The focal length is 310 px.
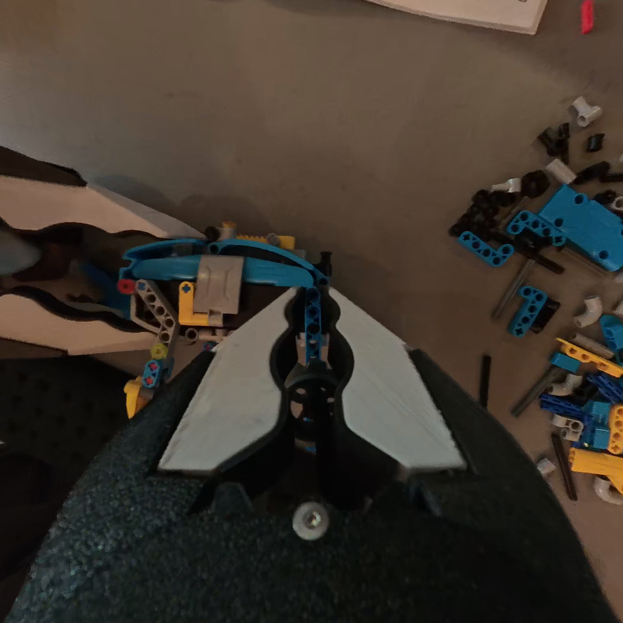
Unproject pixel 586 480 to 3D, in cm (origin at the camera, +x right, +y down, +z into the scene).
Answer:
(18.7, 11.6, 20.6)

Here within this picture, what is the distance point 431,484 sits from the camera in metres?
0.059

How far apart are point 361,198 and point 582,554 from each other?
20.4 cm

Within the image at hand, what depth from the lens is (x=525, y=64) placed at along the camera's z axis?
7.51 inches

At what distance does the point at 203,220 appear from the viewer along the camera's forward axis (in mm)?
239

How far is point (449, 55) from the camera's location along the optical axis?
198 mm

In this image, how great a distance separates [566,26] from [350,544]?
28.2 cm

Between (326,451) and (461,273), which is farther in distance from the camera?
(461,273)

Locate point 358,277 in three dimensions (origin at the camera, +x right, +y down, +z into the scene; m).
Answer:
(0.033, -0.024, 0.222)

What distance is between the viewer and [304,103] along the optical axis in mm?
217

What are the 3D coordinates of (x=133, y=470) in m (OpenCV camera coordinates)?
(-0.036, 0.032, 0.062)

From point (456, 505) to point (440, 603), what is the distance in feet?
0.057

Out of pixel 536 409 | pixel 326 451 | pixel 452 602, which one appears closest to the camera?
pixel 452 602

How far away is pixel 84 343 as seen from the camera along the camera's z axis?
0.567ft

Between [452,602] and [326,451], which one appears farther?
[326,451]

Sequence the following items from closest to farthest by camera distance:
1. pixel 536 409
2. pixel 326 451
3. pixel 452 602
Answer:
1. pixel 452 602
2. pixel 326 451
3. pixel 536 409

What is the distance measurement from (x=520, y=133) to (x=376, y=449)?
222 millimetres

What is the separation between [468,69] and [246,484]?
0.253 metres

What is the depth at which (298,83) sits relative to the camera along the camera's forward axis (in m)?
0.216

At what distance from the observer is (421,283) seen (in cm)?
21.4

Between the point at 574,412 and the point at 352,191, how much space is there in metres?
0.206

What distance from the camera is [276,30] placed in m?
0.216
